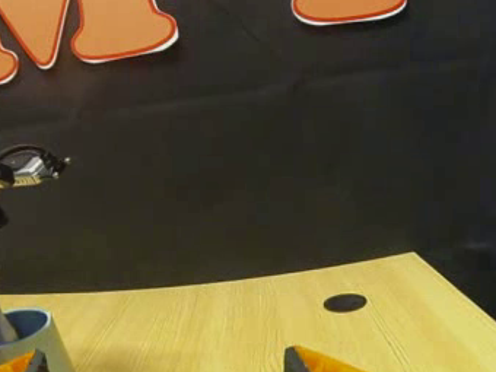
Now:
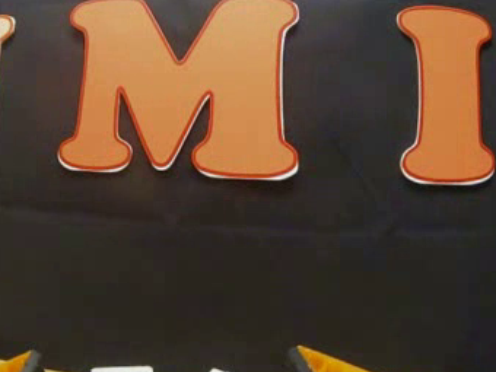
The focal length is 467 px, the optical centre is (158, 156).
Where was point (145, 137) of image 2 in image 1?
[25, 41]
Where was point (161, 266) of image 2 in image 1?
[75, 165]
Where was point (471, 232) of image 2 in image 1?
[396, 73]
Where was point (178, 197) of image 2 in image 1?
[72, 91]
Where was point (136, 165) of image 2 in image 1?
[24, 70]
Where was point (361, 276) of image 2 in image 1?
[280, 138]
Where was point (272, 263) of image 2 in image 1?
[181, 140]
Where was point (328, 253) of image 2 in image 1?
[237, 118]
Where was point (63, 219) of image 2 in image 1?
out of view
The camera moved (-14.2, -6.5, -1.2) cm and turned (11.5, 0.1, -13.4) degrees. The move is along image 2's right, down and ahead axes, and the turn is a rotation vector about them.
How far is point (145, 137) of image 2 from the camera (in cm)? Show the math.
In image 1: (25, 41)
Lens distortion: too large to triangulate
Estimated depth ≈ 69.6 cm
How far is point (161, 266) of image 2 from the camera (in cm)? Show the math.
In image 1: (75, 165)
Lens distortion: too large to triangulate
Estimated depth ≈ 67.8 cm
